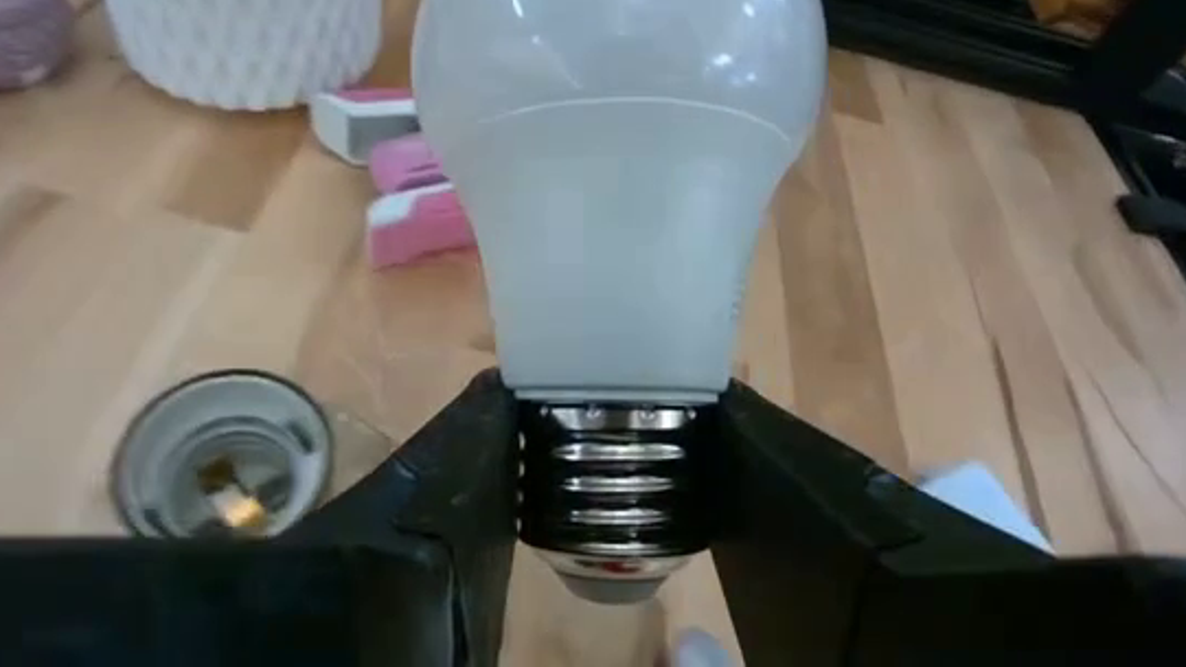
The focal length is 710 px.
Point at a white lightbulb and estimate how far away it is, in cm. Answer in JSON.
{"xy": [623, 20], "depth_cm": 7.9}
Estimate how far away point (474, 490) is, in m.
0.068
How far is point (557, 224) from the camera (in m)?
0.088
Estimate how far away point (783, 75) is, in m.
0.085
